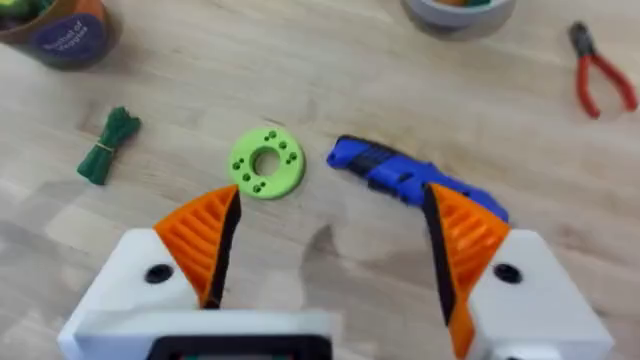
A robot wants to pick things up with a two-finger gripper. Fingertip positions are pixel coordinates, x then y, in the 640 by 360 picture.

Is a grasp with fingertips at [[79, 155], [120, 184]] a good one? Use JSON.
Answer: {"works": true}

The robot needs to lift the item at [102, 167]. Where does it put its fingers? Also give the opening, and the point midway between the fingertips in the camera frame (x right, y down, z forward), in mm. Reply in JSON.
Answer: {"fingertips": [[98, 130], [137, 149]], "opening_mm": 63, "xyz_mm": [-266, -45, 470]}

